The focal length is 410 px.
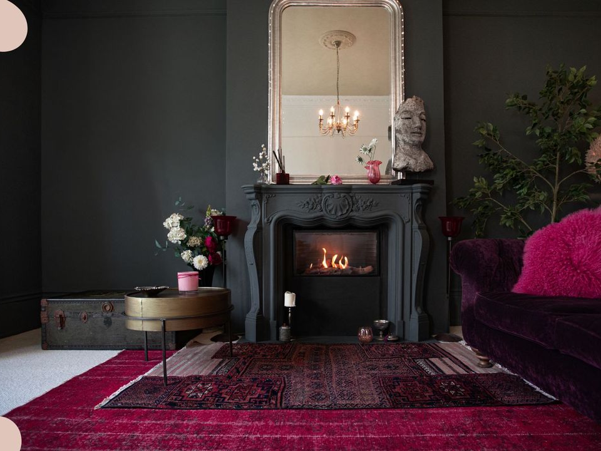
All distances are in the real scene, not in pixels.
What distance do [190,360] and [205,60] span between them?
105 inches

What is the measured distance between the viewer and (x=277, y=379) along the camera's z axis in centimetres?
226

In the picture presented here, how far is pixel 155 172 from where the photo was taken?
155 inches

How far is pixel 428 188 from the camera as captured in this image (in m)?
3.14

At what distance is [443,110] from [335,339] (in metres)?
2.09

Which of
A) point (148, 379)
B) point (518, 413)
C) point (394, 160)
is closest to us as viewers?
point (518, 413)

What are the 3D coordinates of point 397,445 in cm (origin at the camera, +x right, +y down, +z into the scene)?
(37, 82, 152)

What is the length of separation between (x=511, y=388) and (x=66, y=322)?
2907 mm

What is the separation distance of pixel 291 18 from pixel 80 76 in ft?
6.66

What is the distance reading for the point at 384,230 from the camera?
338cm

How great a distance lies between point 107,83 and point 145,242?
59.3 inches

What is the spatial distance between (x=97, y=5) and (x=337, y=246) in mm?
3122

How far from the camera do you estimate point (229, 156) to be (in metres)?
3.49

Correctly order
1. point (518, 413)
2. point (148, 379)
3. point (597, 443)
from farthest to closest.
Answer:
point (148, 379) > point (518, 413) > point (597, 443)

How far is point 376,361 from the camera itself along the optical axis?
2574 millimetres

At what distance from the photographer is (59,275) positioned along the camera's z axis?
3.96 meters

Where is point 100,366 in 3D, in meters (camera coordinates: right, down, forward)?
(-1.20, 0.85, 2.60)

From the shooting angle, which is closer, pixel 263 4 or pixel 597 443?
pixel 597 443

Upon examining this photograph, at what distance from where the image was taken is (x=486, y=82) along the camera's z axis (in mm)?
3659

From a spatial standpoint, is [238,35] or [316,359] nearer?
[316,359]

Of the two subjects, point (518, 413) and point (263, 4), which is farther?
point (263, 4)

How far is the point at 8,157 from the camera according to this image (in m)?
3.62

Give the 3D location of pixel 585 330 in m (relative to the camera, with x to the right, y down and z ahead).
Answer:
(1.00, 0.37, 1.37)
